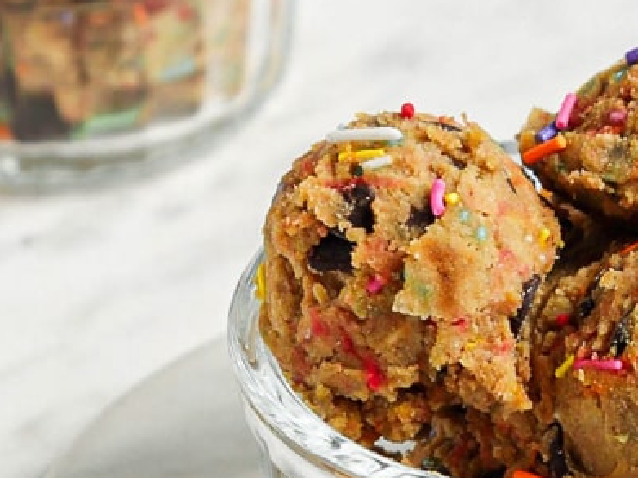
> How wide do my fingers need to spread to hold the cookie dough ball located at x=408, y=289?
About 1.6 inches
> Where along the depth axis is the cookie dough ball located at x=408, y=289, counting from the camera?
About 19.0 inches
